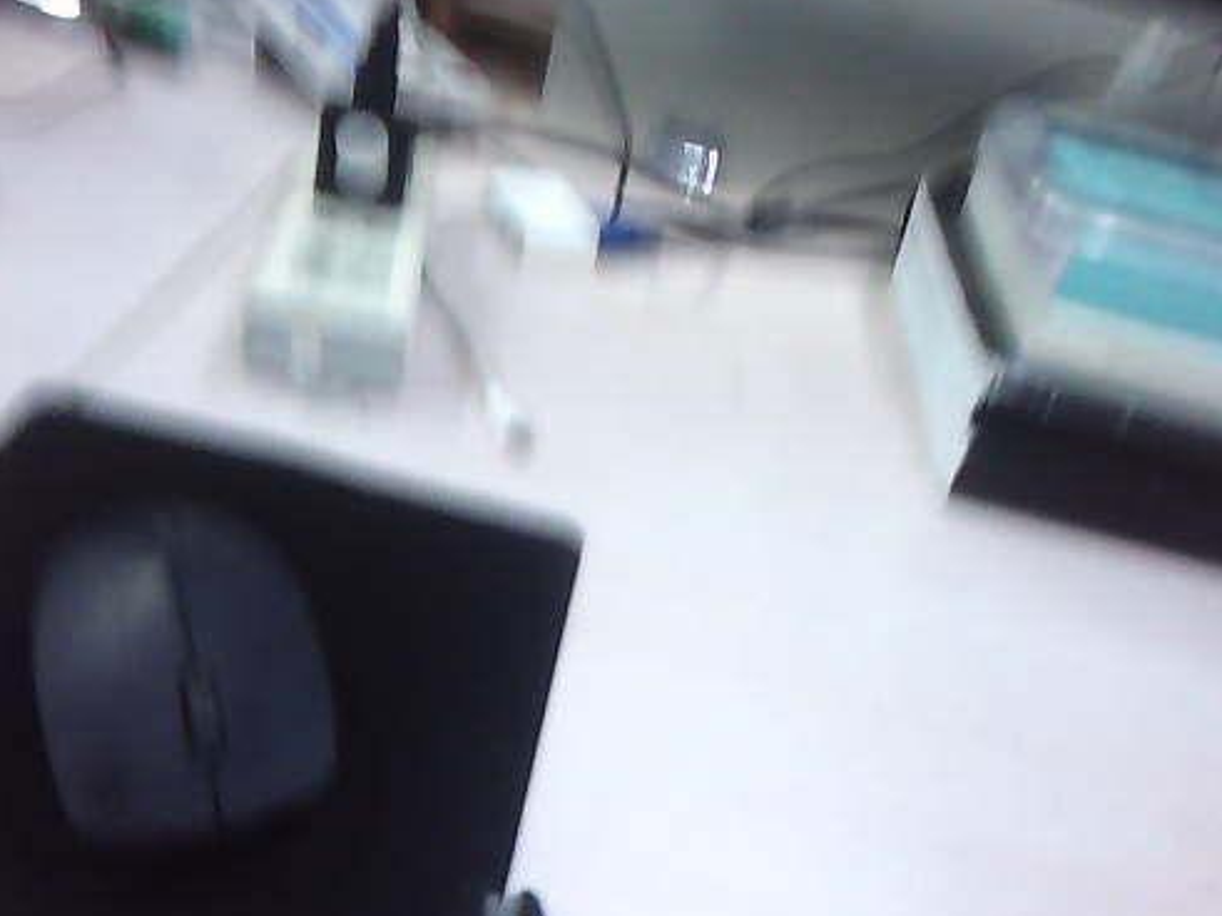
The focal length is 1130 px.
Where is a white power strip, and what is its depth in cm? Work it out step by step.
Location: (332, 292)
Opposite edges: (264, 257), (420, 271)
Apparent span = √((420 − 264)² + (271 − 257)²) = 157 px
Real span ≈ 5.4 cm
Distance = focal length × real span / apparent span = 1130 × 5.4 / 157 = 38.9 cm
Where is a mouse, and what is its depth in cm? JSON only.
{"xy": [177, 653], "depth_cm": 24.7}
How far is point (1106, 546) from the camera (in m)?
0.443
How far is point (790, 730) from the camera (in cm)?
32.1
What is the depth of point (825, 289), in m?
0.575
